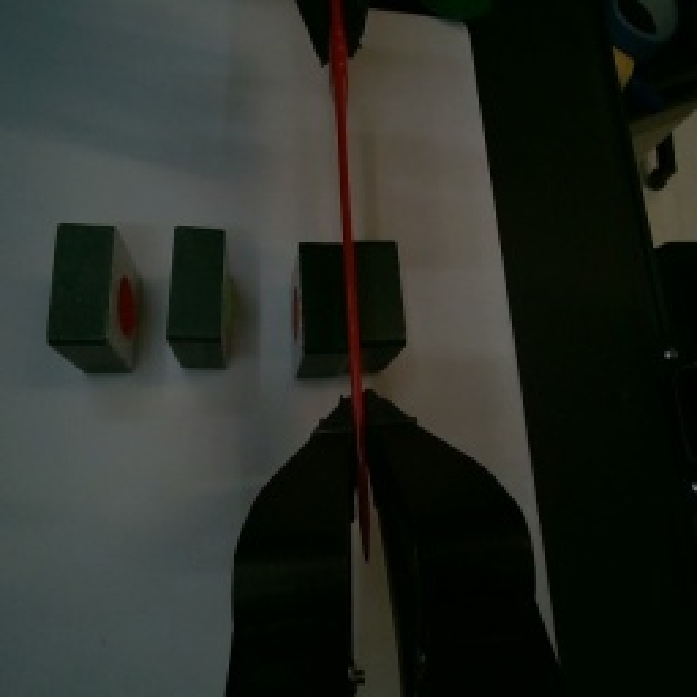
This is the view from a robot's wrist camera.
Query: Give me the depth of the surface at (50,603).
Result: Its depth is about 15.9 centimetres.
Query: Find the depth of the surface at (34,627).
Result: It's 15.7 centimetres away.
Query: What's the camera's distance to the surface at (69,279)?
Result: Depth: 15.2 centimetres.
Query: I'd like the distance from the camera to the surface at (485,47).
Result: 25.8 centimetres, roughly.
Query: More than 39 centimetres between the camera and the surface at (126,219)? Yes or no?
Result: no
